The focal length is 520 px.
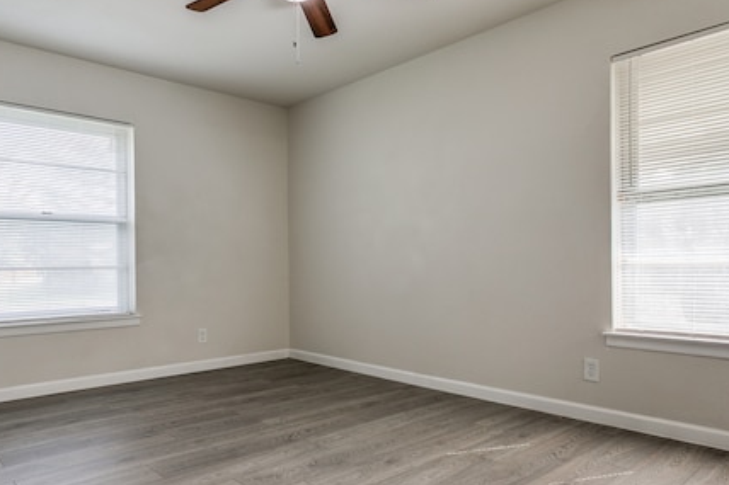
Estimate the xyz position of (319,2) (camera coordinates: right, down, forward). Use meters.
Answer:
(-0.24, -1.25, 2.73)

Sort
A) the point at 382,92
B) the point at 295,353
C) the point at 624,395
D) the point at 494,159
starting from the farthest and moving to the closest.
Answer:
the point at 295,353, the point at 382,92, the point at 494,159, the point at 624,395

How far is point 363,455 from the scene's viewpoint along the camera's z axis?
103 inches

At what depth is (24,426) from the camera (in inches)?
117

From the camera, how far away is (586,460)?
2569 mm

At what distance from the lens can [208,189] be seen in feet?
15.5

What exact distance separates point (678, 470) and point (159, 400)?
3.11m

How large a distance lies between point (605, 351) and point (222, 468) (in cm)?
223

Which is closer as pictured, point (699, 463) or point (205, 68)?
point (699, 463)

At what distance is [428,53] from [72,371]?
3699 millimetres

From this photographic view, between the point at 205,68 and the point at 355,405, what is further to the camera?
the point at 205,68

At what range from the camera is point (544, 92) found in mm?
3421

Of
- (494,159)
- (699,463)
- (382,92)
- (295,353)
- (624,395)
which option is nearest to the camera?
(699,463)

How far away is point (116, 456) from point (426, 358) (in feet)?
7.61

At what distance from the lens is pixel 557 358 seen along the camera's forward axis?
10.8 ft

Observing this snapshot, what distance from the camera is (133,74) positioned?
14.0 ft

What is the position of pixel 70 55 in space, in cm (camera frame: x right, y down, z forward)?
(-226, -144, 387)

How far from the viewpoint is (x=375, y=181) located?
4.49 metres

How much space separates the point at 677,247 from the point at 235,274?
11.6 feet

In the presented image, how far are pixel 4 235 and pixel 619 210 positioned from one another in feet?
13.6

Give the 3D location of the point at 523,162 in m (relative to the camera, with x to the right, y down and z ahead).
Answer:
(1.04, -0.52, 3.51)

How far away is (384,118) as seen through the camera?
4.42 metres

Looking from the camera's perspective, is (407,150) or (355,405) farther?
(407,150)
